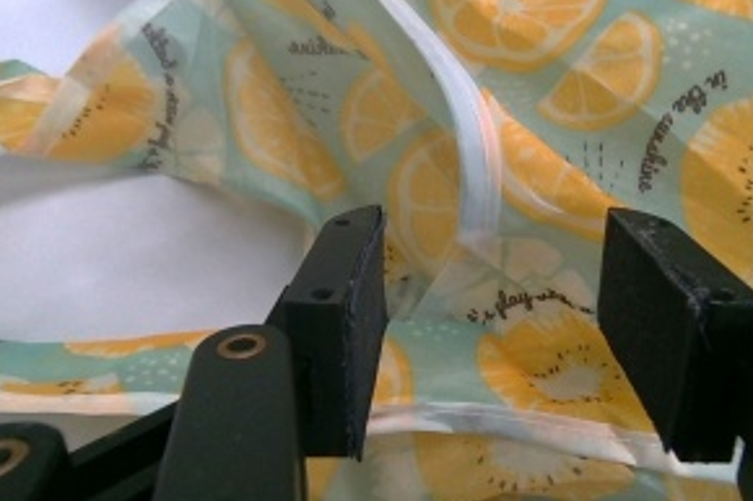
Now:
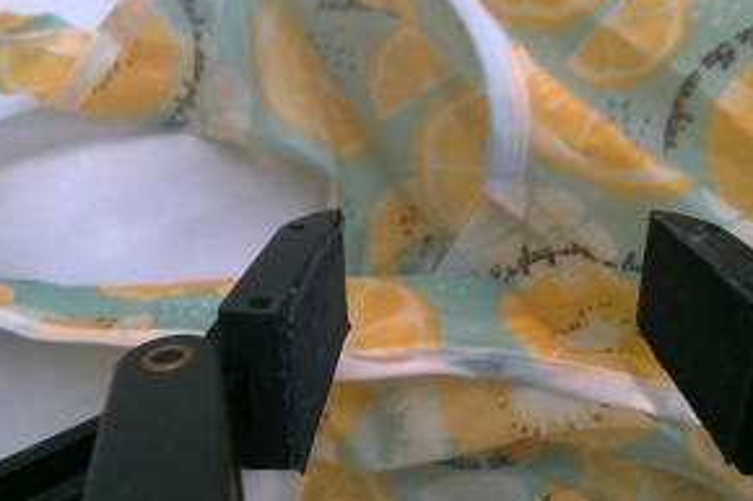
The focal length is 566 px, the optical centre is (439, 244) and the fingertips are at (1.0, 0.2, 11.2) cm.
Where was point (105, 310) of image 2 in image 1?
[68, 372]
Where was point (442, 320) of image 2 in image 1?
[418, 372]
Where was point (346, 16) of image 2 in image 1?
[318, 60]
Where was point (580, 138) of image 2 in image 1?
[553, 189]
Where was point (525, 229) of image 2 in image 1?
[501, 275]
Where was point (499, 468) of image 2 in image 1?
out of view
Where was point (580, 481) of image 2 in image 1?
out of view
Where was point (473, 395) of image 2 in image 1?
[451, 449]
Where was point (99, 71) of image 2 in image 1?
[69, 117]
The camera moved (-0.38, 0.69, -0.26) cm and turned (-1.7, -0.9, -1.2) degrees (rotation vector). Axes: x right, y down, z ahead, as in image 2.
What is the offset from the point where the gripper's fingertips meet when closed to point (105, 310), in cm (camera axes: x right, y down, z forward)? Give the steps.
Match in image 1: (68, 372)
Lens distortion: small
Without the rotation = (68, 372) rotated by (1.7, 0.9, 1.2) degrees = (80, 346)
Disparity in y = 346 - 310 = 36 px
Pixels from centre = 346 - 244 = 102 px
Depth = (focal length * move down - pixels from centre * move ahead) / disparity = (566 * 0.69 - 102 * (-0.26)) / 36 = (390.54 - (-26.52)) / 36 = 417.06 / 36 = 11.6 cm
Right of the camera = (x - centre x) * depth / focal length = (105 - 439) * 11.6 / 566 = -6.8 cm
Down from the camera = (y - centre y) * depth / focal length = (310 - 244) * 11.6 / 566 = 1.4 cm
From the fingertips = (right, down, depth) - fingertips = (-6.8, 1.4, 11.6) - (1.0, 0.2, 11.2) = (-7.8, 1.2, 0.4) cm
Would closing now pinch that exact spot? no
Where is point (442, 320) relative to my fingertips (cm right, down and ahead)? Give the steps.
Match in image 1: (418, 372)
Lens distortion: small
Without the rotation = (418, 372) rotated by (1.7, 0.9, 1.2) degrees = (425, 354)
Disparity in y = 354 - 320 = 34 px
Pixels from centre = 354 - 244 = 110 px
Depth = (focal length * move down - pixels from centre * move ahead) / disparity = (566 * 0.69 - 110 * (-0.26)) / 34 = (390.54 - (-28.6)) / 34 = 419.14 / 34 = 12.3 cm
Right of the camera = (x - centre x) * depth / focal length = (442 - 439) * 12.3 / 566 = 0.1 cm
Down from the camera = (y - centre y) * depth / focal length = (320 - 244) * 12.3 / 566 = 1.7 cm
From the fingertips = (right, down, depth) - fingertips = (0.1, 1.7, 12.3) - (1.0, 0.2, 11.2) = (-0.9, 1.5, 1.1) cm
Would closing now pinch that exact spot? maybe
